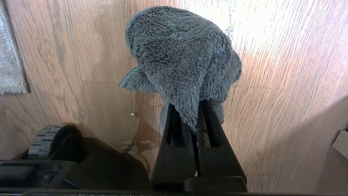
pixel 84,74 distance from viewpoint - 460 mm
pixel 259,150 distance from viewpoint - 554 mm
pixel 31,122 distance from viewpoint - 520 mm
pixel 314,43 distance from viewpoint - 422 mm
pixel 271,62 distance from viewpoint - 443 mm
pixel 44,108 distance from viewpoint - 501 mm
